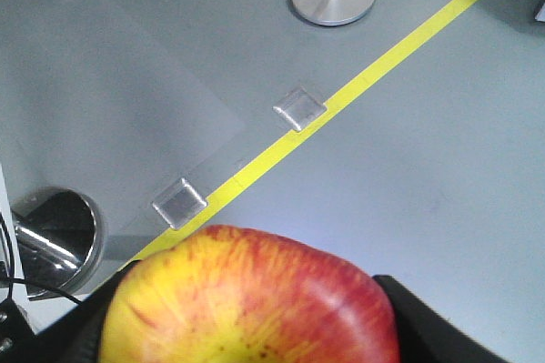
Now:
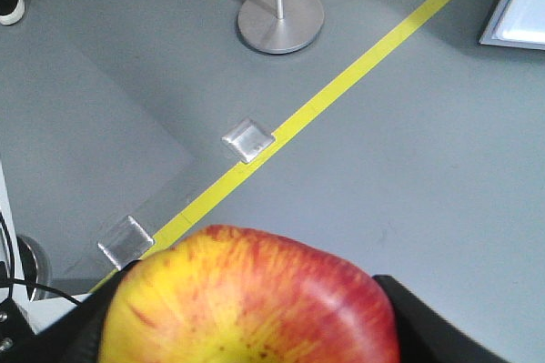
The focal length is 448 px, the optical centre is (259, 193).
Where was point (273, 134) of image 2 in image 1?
[325, 104]
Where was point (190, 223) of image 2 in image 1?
[242, 187]
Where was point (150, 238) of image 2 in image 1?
[203, 201]
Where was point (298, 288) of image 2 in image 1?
moved
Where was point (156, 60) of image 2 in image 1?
[207, 30]
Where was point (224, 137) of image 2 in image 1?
[275, 106]
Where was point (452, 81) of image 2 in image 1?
[507, 57]
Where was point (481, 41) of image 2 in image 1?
[538, 17]
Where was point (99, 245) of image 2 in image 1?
[154, 205]
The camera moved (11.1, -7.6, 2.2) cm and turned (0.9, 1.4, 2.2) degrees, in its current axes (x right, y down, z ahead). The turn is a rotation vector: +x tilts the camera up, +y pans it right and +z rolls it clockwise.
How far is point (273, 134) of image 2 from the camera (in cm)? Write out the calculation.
Same point in image 1: (325, 104)
Lens distortion: small
Without the rotation = (325, 104) rotated by (-0.9, -1.4, -2.2) degrees = (310, 109)
Parallax in x = 310 - 273 = 37 px
Pixels from centre = 310 - 259 = 51 px
Depth = (focal length * move right - pixels from centre * move ahead) / parallax = (448 * 11.1 - 51 * 2.2) / 37 = (4972.8 - 112.2) / 37 = 4860.6 / 37 = 131.4 cm
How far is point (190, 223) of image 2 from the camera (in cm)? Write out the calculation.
Same point in image 1: (242, 187)
Lens distortion: small
Without the rotation = (242, 187) rotated by (-0.9, -1.4, -2.2) degrees = (231, 195)
Parallax in x = 231 - 190 = 41 px
Pixels from centre = 231 - 259 = -28 px
Depth = (focal length * move right - pixels from centre * move ahead) / parallax = (448 * 11.1 - (-28) * 2.2) / 41 = (4972.8 - (-61.6)) / 41 = 5034.4 / 41 = 122.8 cm
